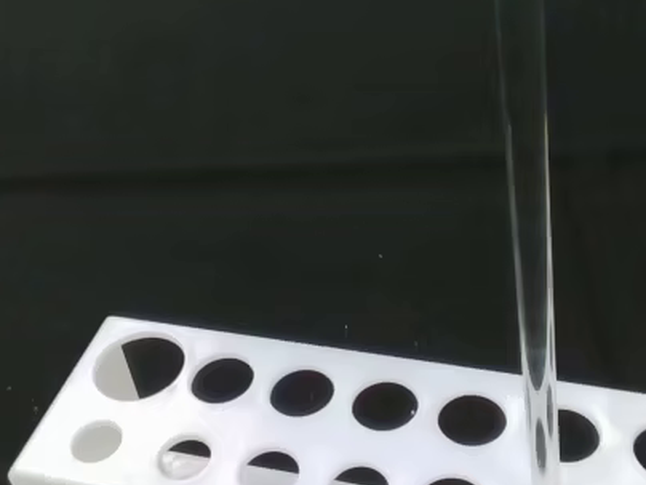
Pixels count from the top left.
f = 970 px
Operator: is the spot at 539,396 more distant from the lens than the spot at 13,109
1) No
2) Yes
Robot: 1
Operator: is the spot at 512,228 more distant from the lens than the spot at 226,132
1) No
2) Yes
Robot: 1
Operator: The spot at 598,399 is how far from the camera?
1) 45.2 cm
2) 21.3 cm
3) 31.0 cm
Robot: 3
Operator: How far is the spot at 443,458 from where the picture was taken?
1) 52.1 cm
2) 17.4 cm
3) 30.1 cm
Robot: 3
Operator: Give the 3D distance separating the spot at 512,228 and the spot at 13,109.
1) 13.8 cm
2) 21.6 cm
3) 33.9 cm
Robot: 3
